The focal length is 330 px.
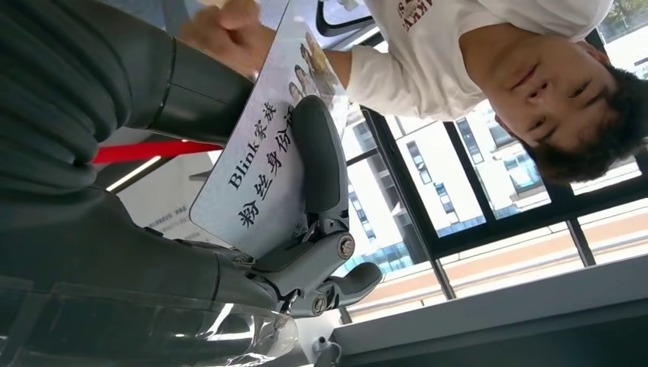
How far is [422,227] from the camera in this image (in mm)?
3622

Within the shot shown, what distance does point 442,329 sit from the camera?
10.588ft

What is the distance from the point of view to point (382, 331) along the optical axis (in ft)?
11.437

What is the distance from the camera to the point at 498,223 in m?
3.345

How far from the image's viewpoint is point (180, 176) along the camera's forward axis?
3.416 m

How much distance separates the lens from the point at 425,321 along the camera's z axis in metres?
3.288

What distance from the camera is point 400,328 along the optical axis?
3399mm

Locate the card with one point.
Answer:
(268, 146)
